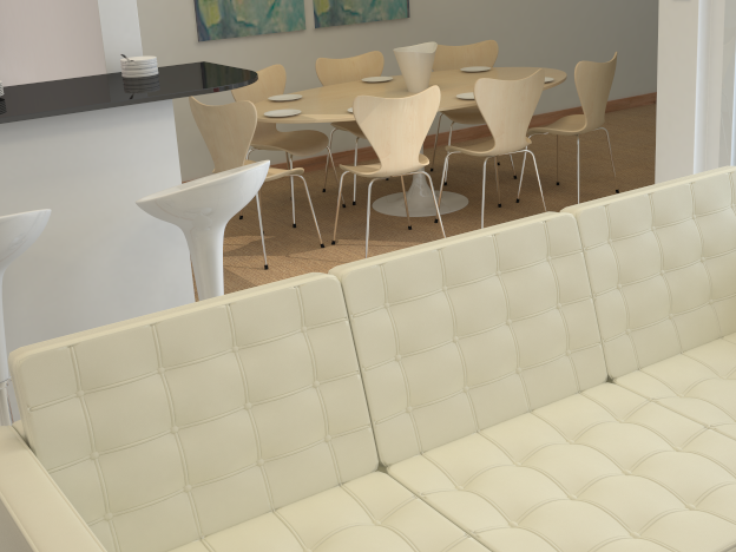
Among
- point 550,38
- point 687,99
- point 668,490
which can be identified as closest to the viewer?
point 668,490

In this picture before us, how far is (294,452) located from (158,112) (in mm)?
1656

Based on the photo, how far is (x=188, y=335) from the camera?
2.35 metres

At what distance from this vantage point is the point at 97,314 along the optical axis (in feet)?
12.3

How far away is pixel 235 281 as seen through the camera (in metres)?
5.43

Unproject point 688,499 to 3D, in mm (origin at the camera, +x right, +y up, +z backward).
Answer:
(741, -516, -2421)

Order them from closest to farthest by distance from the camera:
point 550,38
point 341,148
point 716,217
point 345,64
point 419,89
point 716,217 < point 419,89 < point 345,64 < point 341,148 < point 550,38

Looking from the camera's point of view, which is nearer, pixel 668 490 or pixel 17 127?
pixel 668 490

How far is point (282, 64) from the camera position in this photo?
736cm

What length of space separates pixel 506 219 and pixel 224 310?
3.99 meters

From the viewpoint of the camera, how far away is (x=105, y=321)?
3.77 meters

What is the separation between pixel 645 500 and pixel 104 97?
224cm

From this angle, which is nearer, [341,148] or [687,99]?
[687,99]

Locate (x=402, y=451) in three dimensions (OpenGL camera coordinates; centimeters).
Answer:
(9, -44, -263)

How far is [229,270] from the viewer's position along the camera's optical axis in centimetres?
560

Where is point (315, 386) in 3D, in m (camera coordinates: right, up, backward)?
(-0.13, -0.26, -2.52)

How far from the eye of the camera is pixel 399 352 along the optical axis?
264 cm

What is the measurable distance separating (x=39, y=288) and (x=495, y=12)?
557 cm

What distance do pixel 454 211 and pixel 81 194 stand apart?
10.6 feet

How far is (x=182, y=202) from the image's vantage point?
3250 mm

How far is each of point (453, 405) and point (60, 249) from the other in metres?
1.62

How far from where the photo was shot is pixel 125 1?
13.6 feet

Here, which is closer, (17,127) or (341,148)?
(17,127)
